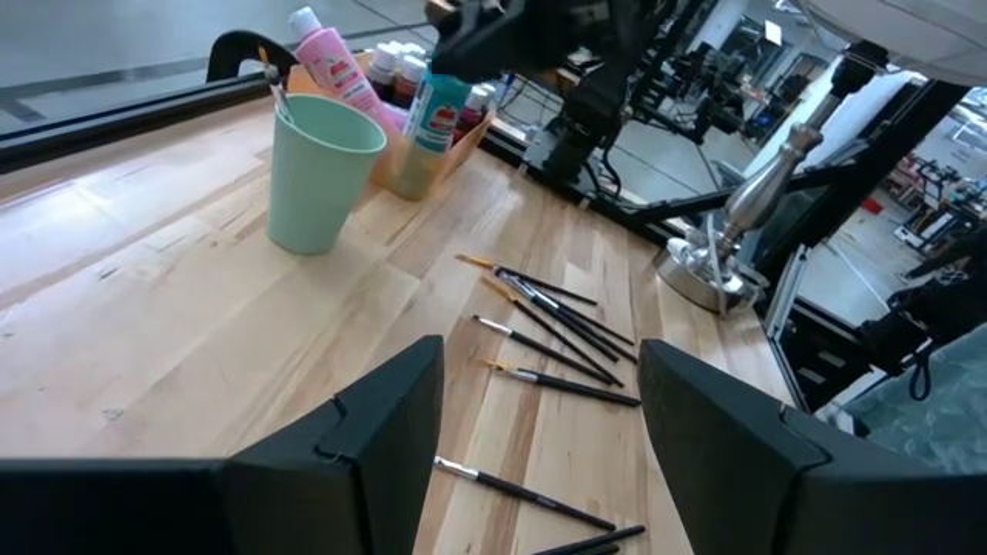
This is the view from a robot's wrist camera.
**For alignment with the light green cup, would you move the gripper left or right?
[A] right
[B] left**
[B] left

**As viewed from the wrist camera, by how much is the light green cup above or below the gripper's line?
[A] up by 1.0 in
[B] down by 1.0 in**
[A] up by 1.0 in

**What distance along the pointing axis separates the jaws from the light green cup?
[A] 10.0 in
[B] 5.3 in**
[A] 10.0 in

